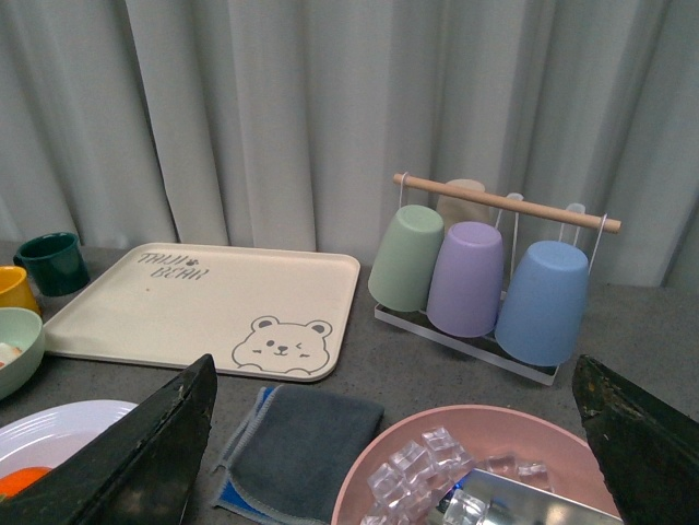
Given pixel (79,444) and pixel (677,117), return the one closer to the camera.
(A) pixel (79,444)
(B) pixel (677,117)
(A) pixel (79,444)
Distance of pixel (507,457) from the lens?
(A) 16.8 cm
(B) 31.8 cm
(B) 31.8 cm
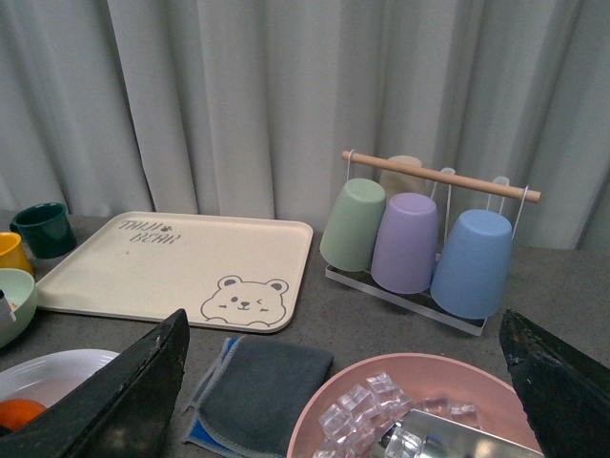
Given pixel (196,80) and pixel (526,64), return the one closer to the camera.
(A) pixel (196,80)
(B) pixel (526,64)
(B) pixel (526,64)
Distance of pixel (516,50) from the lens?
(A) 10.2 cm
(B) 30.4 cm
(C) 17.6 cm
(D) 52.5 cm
(D) 52.5 cm
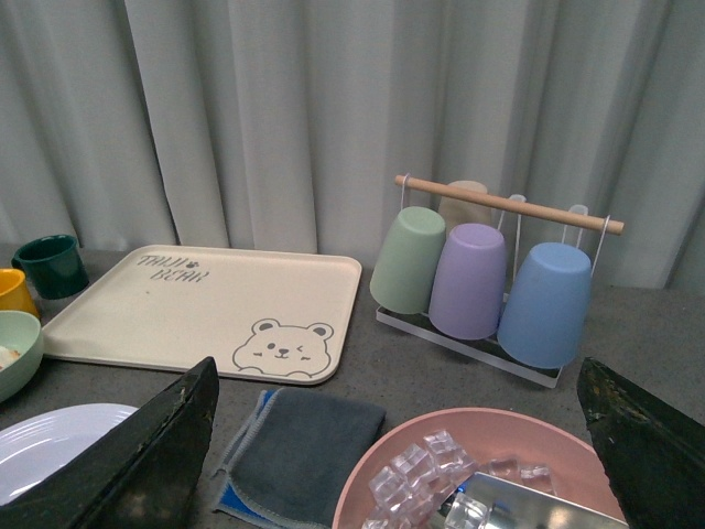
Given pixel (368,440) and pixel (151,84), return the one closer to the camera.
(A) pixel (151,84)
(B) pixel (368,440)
(B) pixel (368,440)
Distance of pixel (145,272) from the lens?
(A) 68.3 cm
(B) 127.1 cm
(A) 68.3 cm
